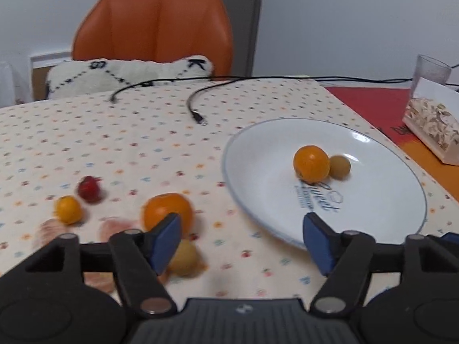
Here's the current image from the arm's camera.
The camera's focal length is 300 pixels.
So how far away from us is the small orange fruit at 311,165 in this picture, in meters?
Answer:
0.292 m.
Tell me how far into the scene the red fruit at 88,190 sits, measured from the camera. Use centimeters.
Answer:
24.4 cm.
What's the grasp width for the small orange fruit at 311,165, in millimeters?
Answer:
37 mm.
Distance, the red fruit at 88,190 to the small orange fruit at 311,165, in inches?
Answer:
8.6 in.
